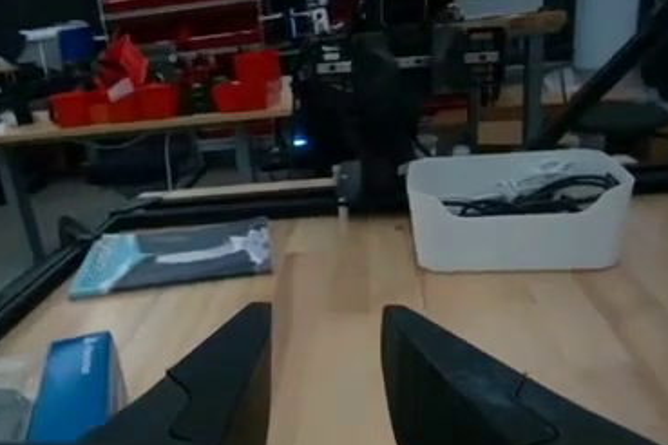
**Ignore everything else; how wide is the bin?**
19.1 cm

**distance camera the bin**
52.8 cm

